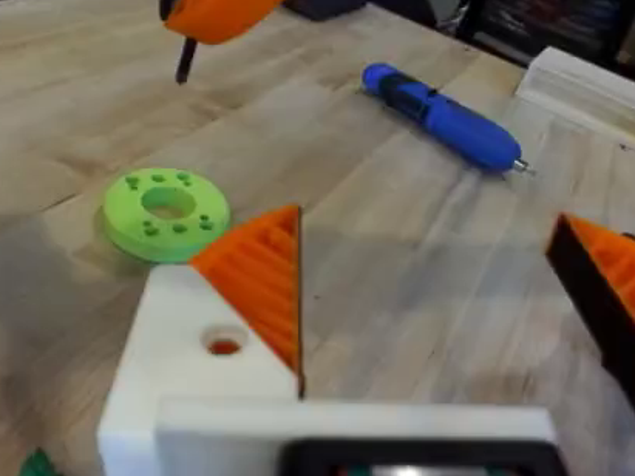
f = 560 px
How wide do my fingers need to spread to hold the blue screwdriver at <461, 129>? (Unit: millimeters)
45 millimeters.
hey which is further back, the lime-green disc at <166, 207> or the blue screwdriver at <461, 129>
The blue screwdriver.
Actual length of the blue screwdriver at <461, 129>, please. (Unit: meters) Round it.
0.21 meters.
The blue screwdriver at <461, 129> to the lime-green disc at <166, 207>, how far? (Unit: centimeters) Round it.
33 centimeters.
